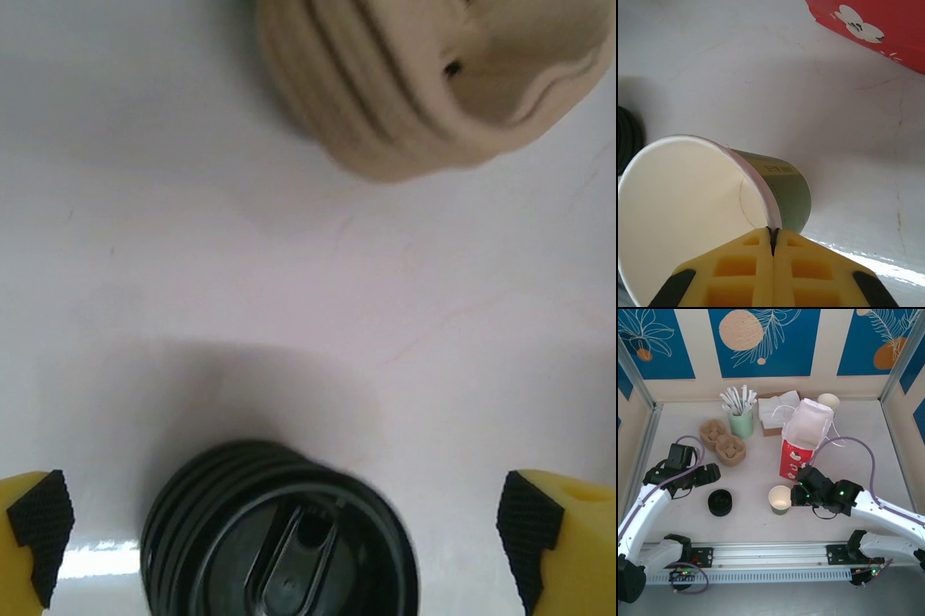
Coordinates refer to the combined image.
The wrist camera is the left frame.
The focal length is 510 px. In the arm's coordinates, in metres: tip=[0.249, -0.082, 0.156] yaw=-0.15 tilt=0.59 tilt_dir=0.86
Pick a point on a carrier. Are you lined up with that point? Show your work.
Carrier: at (427, 77)
Where the gripper would land: (177, 397)
Error right in the image ≈ 0.061 m
Error up in the image ≈ 0.105 m
Image right, in the arm's axes = (cos(yaw), sin(yaw)) = (cos(-0.15), sin(-0.15)) = (0.989, -0.149)
Image up, in the arm's axes = (-sin(yaw), cos(yaw)) = (0.149, 0.989)
Move = error right * image right + error up * image up = 0.061 * (0.989, -0.149) + 0.105 * (0.149, 0.989) = (0.076, 0.095) m
Goal = tip + move = (0.249, -0.082) + (0.076, 0.095) = (0.325, 0.013) m
Length of the move = sqrt(0.076^2 + 0.095^2) = 0.122 m
Lined up (within 0.02 m)? 0.122 >= 0.02, so no
